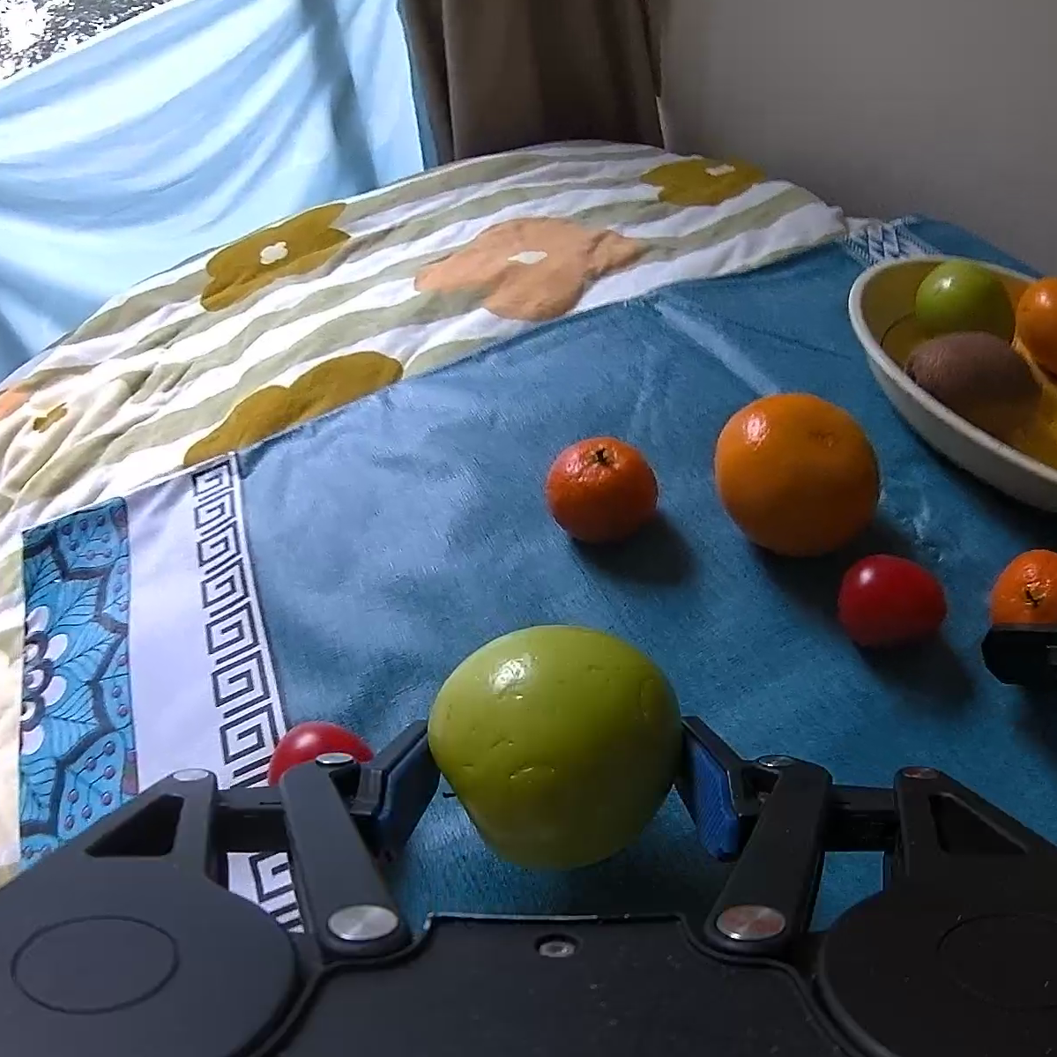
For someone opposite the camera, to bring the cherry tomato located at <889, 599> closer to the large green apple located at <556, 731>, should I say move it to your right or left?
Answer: Right.
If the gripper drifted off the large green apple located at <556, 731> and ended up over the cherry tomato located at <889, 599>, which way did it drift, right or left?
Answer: Right.
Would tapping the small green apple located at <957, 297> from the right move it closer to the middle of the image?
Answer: Yes.
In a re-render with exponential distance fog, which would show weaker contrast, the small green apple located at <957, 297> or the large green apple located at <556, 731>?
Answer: The small green apple.
